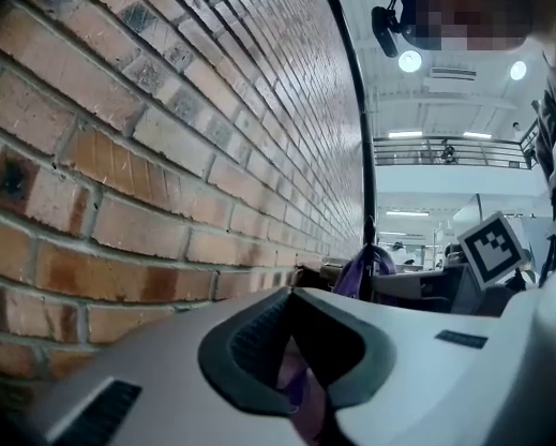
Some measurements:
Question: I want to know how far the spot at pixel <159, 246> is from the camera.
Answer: 0.19 metres

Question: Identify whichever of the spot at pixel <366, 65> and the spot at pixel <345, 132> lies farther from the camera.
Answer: the spot at pixel <366, 65>

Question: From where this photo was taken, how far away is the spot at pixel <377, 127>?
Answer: 4.51 metres

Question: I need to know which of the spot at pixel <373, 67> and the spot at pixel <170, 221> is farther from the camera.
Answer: the spot at pixel <373, 67>

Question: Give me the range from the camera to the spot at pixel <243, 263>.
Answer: 0.33 metres

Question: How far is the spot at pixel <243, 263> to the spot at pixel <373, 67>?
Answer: 5.74 metres

